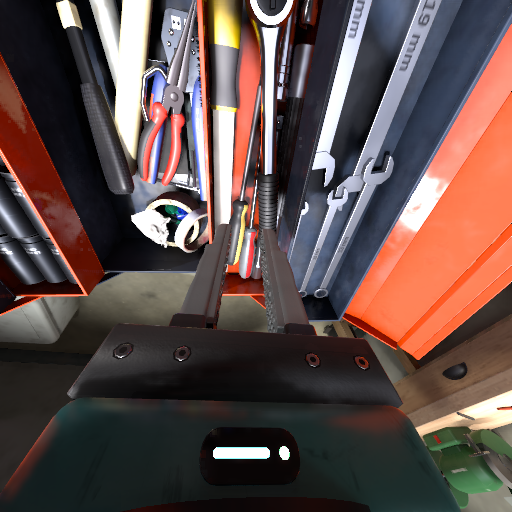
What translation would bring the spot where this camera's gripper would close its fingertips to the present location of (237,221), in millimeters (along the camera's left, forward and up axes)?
(14, 73, 25)

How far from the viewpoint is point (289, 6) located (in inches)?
5.36

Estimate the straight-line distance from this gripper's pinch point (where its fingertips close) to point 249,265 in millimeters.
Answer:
122

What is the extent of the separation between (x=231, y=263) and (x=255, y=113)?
17.3cm

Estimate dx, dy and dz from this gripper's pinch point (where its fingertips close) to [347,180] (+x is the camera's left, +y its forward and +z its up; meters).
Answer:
(-0.096, 0.022, 0.055)

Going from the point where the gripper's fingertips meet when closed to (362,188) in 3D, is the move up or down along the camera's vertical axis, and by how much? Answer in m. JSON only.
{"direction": "up", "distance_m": 0.048}

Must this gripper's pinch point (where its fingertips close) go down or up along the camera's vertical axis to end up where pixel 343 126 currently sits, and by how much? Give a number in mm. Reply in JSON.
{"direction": "up", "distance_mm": 93}

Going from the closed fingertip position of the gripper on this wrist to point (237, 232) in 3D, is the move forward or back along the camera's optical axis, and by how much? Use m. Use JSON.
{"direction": "forward", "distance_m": 0.079}

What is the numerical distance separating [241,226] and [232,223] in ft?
0.038

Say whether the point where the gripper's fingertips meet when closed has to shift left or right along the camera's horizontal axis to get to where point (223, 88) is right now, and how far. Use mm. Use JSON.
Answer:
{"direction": "left", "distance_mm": 19}

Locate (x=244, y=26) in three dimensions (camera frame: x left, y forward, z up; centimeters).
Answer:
(0.9, 16.0, 18.7)

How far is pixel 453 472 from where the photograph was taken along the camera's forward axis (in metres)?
0.821

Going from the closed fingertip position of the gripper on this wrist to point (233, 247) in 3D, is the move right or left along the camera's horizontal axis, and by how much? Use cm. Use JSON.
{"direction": "left", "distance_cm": 2.1}

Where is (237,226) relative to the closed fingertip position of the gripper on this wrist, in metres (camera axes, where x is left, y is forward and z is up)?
(0.014, 0.075, 0.019)

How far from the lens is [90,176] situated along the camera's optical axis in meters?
0.283

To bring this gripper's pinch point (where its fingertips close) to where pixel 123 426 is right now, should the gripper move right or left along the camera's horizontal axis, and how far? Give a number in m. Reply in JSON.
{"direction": "left", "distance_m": 0.018}

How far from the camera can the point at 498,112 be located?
0.452ft

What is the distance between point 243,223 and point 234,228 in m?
0.013

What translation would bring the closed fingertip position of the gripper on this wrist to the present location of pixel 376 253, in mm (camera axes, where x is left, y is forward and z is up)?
(-132, 34, -15)

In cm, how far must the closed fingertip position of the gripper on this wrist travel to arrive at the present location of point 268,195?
6.9
